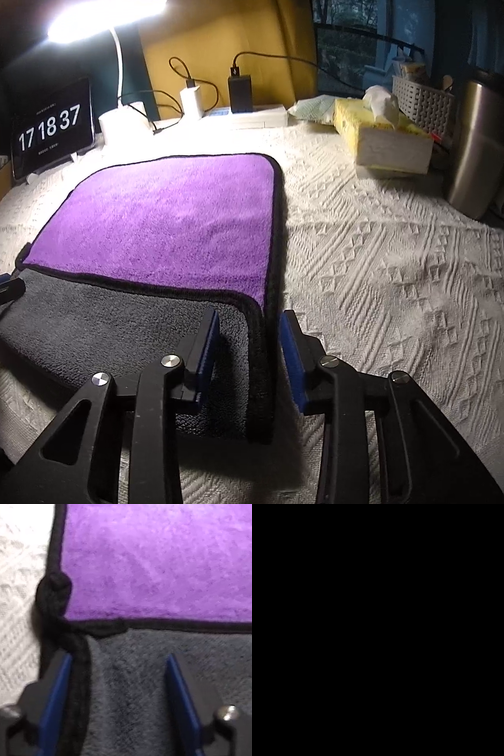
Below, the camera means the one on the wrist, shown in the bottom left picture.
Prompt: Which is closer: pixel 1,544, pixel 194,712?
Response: pixel 194,712

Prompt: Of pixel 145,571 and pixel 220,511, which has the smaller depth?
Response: pixel 145,571

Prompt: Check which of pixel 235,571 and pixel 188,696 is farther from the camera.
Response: pixel 235,571

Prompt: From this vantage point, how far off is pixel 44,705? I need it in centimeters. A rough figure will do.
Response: 8

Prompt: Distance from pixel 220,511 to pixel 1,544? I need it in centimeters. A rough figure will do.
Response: 20

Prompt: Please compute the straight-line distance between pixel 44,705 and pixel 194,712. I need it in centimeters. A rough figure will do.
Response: 5

